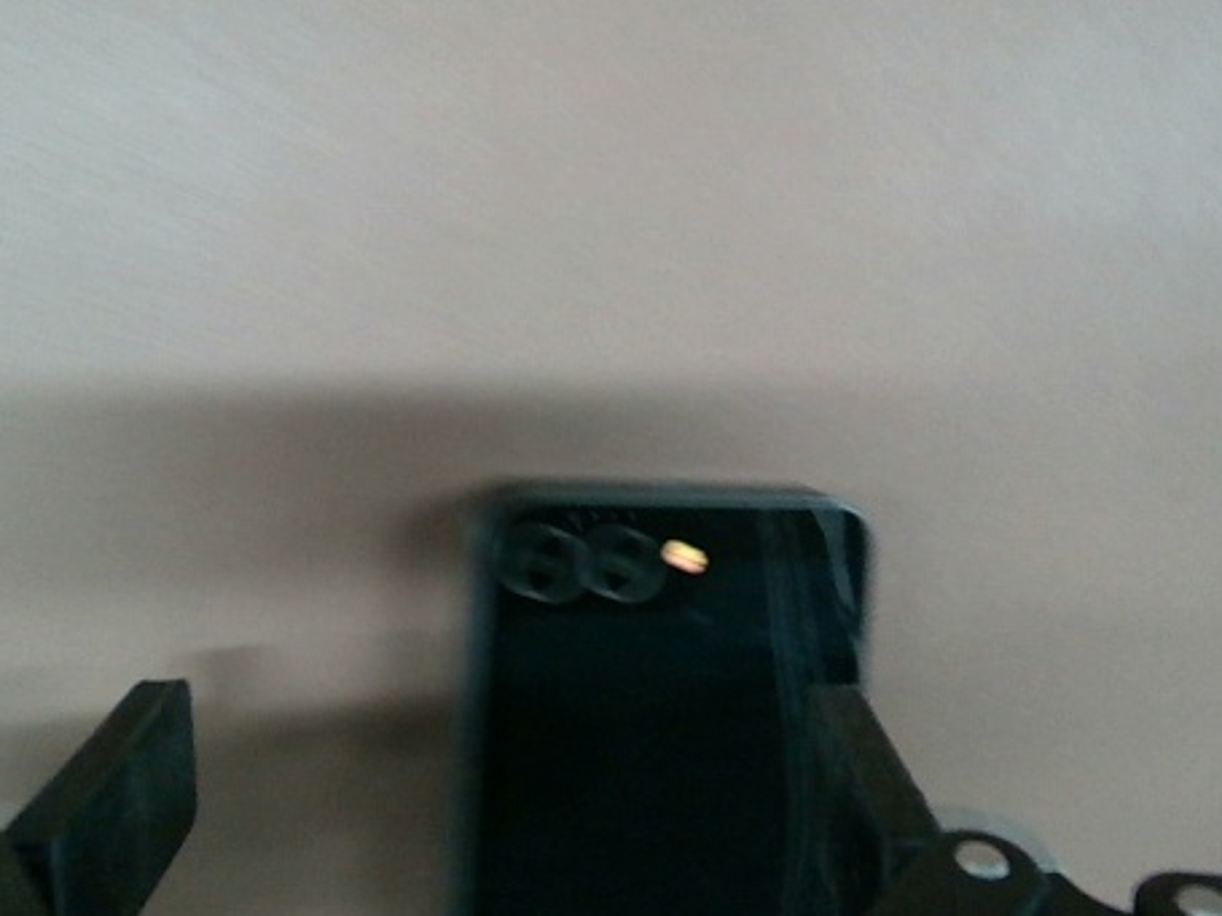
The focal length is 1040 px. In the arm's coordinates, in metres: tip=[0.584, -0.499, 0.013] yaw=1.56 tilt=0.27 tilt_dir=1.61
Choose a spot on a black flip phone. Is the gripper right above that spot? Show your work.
Black flip phone: at (653, 710)
Where the gripper would land: (501, 708)
Offset right in the picture ≈ 0.023 m
Offset up in the picture ≈ -0.001 m
Picture right, in the arm's axes = (cos(yaw), sin(yaw)) = (cos(1.56), sin(1.56)) = (0.011, 1.000)
Picture up, in the arm's axes = (-sin(yaw), cos(yaw)) = (-1.000, 0.011)
Move = offset right × picture right + offset up × picture up = 0.023 × (0.011, 1.000) + (-0.001) × (-1.000, 0.011) = (0.001, 0.023) m
New position = tip + move = (0.584, -0.499) + (0.001, 0.023) = (0.585, -0.476) m
Length of the move = √(0.001² + 0.023²) = 0.023 m
Lined up (within 0.02 m)? 0.023 ≥ 0.02, so no
